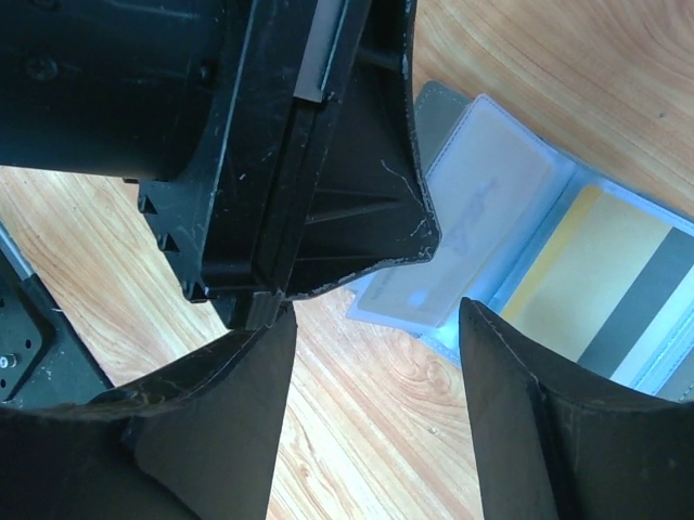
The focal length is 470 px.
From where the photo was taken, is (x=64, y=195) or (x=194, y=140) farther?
(x=64, y=195)

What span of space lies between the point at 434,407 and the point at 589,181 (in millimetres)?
122

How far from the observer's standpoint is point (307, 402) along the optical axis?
0.247 meters

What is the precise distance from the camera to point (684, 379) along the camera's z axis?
0.172m

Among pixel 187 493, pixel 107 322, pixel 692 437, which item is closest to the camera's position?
pixel 692 437

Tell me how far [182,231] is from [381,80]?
59 millimetres

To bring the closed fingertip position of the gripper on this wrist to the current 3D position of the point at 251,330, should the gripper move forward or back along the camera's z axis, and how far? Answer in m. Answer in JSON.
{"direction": "back", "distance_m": 0.037}

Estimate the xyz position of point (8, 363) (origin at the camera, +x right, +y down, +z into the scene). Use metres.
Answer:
(-0.238, 0.073, 0.341)

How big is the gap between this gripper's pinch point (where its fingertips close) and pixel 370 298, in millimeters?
47

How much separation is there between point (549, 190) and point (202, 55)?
0.156 metres

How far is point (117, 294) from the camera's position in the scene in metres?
0.307

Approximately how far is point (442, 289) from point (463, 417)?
6.1cm

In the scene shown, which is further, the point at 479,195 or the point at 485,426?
the point at 479,195

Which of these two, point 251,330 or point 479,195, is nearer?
point 251,330

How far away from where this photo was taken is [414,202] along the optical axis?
147mm

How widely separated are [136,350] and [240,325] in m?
0.229

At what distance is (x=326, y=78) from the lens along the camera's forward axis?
8.6 cm

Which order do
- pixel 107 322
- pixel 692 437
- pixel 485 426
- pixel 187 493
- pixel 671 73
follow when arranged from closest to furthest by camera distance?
pixel 692 437 < pixel 187 493 < pixel 485 426 < pixel 671 73 < pixel 107 322

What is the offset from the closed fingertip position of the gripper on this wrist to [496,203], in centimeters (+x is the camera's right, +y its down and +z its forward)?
(5.8, -4.0, 3.8)

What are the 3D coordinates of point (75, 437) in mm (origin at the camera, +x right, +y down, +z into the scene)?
(-26, 17, 46)

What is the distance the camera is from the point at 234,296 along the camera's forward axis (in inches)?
3.71

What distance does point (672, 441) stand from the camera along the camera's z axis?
42mm

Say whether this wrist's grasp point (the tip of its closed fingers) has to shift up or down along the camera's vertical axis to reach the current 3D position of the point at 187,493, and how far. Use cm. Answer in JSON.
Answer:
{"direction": "down", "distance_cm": 1.7}

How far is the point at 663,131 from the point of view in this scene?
0.577 ft

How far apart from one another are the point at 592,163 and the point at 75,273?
1.053ft

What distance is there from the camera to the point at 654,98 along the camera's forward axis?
0.177 meters

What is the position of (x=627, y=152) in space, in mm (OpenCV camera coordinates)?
(114, -44, 181)
